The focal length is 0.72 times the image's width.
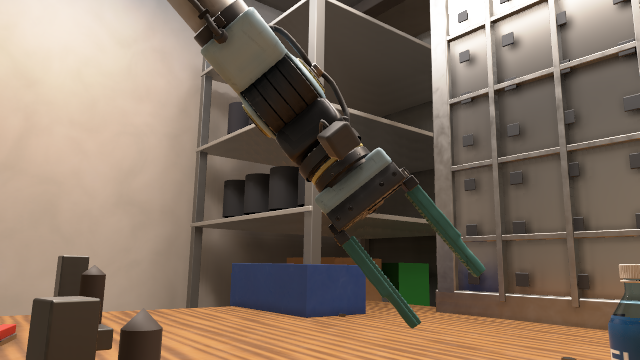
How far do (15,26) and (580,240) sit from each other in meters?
3.178

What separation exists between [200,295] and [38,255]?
1.055 metres

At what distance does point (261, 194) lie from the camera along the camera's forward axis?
295.3 cm

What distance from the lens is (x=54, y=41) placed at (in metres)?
2.933

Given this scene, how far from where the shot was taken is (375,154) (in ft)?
1.450

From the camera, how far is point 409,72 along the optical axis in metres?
3.223

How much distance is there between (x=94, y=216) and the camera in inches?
115.87

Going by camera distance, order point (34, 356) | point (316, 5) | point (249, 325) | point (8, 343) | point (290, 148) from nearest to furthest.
point (34, 356) → point (290, 148) → point (8, 343) → point (249, 325) → point (316, 5)

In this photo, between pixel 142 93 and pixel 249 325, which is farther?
pixel 142 93

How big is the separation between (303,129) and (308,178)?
1.97 inches

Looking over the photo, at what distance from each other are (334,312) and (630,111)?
115.5 centimetres

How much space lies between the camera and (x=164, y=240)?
3.198 m

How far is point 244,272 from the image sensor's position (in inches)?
76.48

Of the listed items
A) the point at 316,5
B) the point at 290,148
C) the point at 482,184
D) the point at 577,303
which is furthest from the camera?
the point at 316,5

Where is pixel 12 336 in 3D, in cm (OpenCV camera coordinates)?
(-67.5, 34.3, 102.5)

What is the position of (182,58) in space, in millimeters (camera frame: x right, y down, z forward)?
(-1019, -900, 3460)

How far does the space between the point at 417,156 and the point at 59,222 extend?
7.660ft

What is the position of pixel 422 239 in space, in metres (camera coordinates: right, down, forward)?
(0.801, 0.465, 3.647)

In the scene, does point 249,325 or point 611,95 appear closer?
point 249,325

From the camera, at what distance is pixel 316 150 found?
0.435m

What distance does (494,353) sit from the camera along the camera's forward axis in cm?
97.6

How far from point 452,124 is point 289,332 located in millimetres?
1156

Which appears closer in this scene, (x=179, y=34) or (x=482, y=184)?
(x=482, y=184)
